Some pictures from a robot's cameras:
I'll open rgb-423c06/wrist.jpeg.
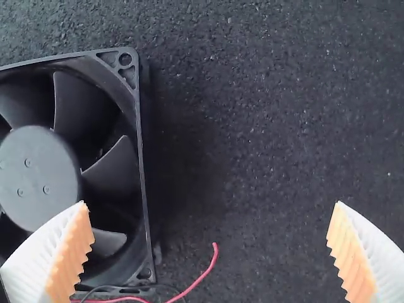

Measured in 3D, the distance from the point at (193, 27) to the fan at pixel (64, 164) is 3 inches.
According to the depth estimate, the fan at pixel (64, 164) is 5 inches from the camera.
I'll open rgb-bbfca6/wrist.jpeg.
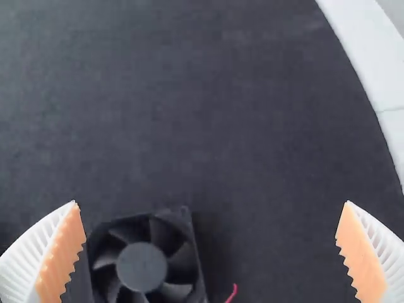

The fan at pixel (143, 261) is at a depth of 10 inches.
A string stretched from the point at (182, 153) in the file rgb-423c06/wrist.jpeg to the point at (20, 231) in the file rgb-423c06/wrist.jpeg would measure 3 inches.
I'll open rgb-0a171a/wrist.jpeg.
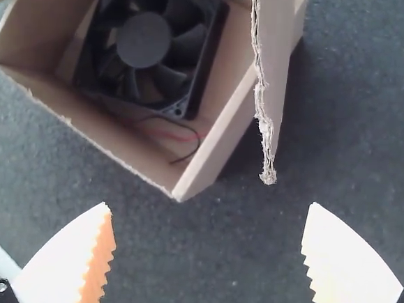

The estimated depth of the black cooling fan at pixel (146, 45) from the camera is 10 inches.
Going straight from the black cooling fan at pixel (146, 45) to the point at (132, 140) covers 3 inches.
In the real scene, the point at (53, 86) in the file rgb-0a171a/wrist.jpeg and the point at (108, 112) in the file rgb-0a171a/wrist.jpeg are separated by 2 inches, point to point.
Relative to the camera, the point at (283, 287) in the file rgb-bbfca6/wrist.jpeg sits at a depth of 11 inches.
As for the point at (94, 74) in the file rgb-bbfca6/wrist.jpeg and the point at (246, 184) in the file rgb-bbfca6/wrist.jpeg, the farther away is the point at (94, 74) in the file rgb-bbfca6/wrist.jpeg.
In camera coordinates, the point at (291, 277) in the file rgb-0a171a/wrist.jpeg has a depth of 11 inches.
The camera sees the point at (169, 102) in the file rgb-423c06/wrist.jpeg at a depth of 6 inches.
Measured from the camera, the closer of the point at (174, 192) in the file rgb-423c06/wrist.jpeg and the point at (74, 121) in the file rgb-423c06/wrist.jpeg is the point at (74, 121) in the file rgb-423c06/wrist.jpeg.
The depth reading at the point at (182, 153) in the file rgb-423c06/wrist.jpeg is 6 inches.
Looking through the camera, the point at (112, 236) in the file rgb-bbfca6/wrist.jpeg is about 11 inches away.
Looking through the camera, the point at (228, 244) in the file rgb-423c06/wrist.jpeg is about 6 inches away.
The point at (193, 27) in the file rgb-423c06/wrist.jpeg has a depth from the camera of 6 inches.
